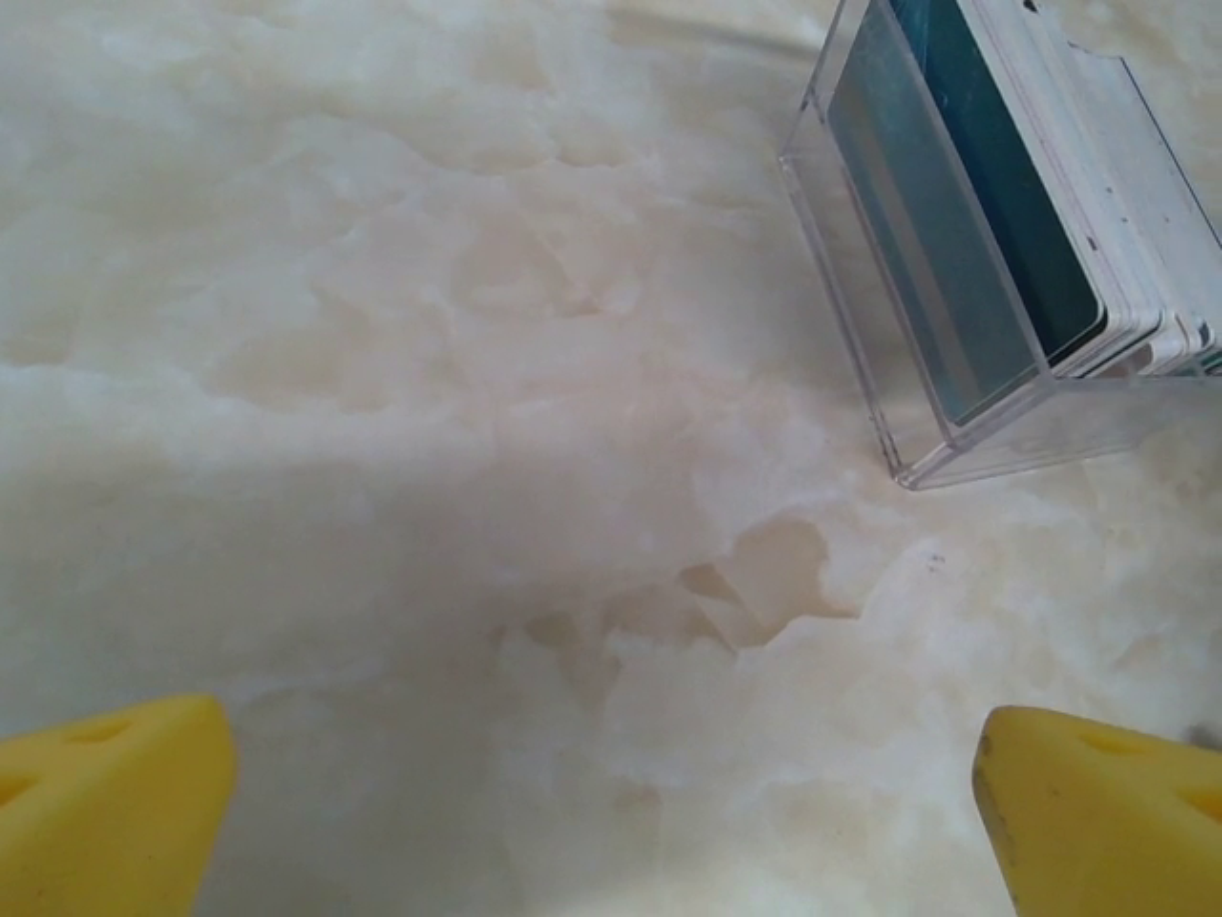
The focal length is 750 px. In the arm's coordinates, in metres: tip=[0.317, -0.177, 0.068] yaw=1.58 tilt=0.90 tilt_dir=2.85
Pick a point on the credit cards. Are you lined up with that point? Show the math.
Credit cards: pixel (993, 213)
Going straight down, the gripper lands at: (500, 749)
Error right in the image ≈ 0.069 m
Error up in the image ≈ 0.091 m
Image right, in the arm's axes = (cos(yaw), sin(yaw)) = (cos(1.58), sin(1.58)) = (-0.009, 1.000)
Image up, in the arm's axes = (-sin(yaw), cos(yaw)) = (-1.000, -0.009)
Move = error right * image right + error up * image up = 0.069 * (-0.009, 1.000) + 0.091 * (-1.000, -0.009) = (-0.092, 0.068) m
New position = tip + move = (0.317, -0.177) + (-0.092, 0.068) = (0.225, -0.109) m
Distance to move = sqrt((-0.092)^2 + 0.068^2) = 0.114 m
Lined up (within 0.02 m)? 0.114 >= 0.02, so no
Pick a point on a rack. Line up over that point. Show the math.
Rack: pixel (898, 383)
Going straight down, the gripper lands at: (500, 749)
Error right in the image ≈ 0.101 m
Error up in the image ≈ 0.094 m
Image right, in the arm's axes = (cos(yaw), sin(yaw)) = (cos(1.58), sin(1.58)) = (-0.009, 1.000)
Image up, in the arm's axes = (-sin(yaw), cos(yaw)) = (-1.000, -0.009)
Move = error right * image right + error up * image up = 0.101 * (-0.009, 1.000) + 0.094 * (-1.000, -0.009) = (-0.095, 0.100) m
New position = tip + move = (0.317, -0.177) + (-0.095, 0.100) = (0.222, -0.077) m
Distance to move = sqrt((-0.095)^2 + 0.100^2) = 0.138 m
Lined up before the move (within 0.02 m)? 0.138 >= 0.02, so no
